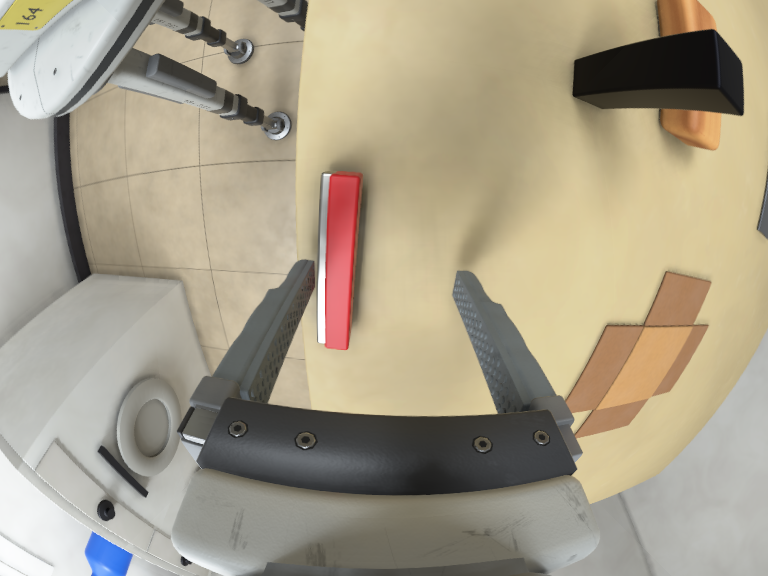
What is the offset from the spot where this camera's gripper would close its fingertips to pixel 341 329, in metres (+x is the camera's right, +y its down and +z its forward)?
(-0.027, 0.032, 0.012)

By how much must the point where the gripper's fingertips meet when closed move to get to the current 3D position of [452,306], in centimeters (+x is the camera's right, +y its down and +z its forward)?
(4.7, 1.9, 3.2)

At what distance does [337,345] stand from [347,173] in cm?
10.6

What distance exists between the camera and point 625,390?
250 mm

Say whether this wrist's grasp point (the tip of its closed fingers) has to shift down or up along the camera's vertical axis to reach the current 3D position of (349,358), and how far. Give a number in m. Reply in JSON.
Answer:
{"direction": "down", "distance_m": 0.060}

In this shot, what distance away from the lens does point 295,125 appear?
32.35 inches

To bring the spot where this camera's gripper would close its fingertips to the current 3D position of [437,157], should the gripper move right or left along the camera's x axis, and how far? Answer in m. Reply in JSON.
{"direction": "right", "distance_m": 0.030}

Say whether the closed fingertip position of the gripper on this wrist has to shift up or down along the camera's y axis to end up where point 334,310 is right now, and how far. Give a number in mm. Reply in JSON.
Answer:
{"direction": "down", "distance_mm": 19}

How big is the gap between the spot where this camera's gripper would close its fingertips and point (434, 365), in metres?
0.097

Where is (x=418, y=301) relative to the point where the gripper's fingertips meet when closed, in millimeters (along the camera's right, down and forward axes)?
(23, 15, 30)

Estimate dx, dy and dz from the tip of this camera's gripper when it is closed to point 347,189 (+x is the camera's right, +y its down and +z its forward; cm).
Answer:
(-1.9, -4.4, -2.7)

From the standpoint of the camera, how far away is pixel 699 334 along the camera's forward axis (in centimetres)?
22.1

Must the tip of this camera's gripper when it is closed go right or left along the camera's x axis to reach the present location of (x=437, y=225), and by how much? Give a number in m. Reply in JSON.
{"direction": "right", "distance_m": 0.032}

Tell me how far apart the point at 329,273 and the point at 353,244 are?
0.022 metres

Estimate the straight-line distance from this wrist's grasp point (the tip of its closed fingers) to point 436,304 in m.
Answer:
0.050

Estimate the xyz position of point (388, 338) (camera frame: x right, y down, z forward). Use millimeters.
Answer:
(3, 37, 213)

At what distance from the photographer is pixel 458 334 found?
21.2 cm

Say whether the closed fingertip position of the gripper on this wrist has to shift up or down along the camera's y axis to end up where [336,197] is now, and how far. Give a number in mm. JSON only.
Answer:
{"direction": "up", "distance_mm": 40}

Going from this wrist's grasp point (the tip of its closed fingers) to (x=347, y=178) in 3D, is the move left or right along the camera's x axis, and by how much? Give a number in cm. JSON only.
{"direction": "left", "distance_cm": 1.9}

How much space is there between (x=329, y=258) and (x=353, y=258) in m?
0.013
